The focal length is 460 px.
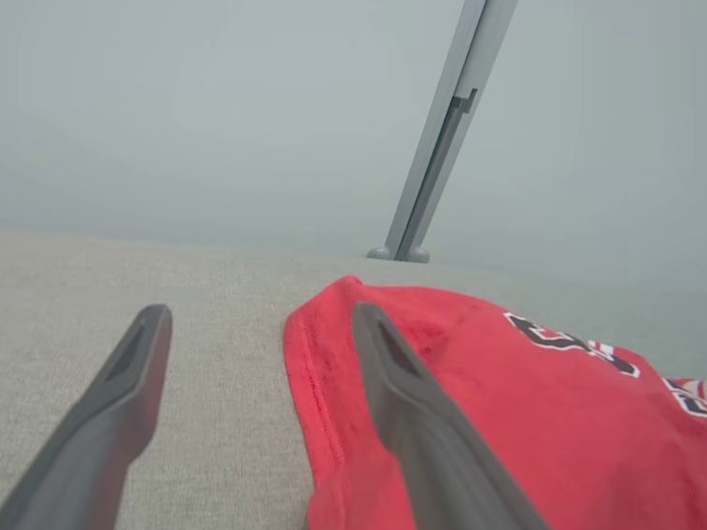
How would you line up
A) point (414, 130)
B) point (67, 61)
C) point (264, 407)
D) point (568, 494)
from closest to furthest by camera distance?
1. point (568, 494)
2. point (264, 407)
3. point (67, 61)
4. point (414, 130)

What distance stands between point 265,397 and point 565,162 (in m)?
0.72

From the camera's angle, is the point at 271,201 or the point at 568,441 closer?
the point at 568,441

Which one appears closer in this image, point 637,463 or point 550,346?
point 637,463

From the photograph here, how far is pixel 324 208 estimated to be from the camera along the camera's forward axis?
0.73 m

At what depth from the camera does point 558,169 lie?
0.82 metres

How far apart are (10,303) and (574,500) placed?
323 mm

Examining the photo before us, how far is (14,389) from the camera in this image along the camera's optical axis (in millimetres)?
209

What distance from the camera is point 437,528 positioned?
66 millimetres

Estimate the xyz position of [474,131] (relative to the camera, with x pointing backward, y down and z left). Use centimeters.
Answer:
(-74.2, -20.2, -17.8)

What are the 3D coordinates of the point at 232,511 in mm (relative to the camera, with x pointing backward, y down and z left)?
(-190, 109, 53)

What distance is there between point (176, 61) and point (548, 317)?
511mm

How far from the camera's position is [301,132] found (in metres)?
0.66

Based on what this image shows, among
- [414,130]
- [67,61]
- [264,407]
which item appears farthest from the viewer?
[414,130]

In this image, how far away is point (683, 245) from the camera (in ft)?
3.23

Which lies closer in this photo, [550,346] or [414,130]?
[550,346]

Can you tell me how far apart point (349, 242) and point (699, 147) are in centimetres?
61.0

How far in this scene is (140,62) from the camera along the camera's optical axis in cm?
54.5

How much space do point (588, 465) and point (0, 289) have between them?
347 mm

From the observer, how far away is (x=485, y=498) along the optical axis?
6.4 centimetres

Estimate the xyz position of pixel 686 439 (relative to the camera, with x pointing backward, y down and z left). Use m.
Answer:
(-0.240, 0.084, -0.157)

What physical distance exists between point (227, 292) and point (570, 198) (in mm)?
701

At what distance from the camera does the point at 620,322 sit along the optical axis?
1.525 ft
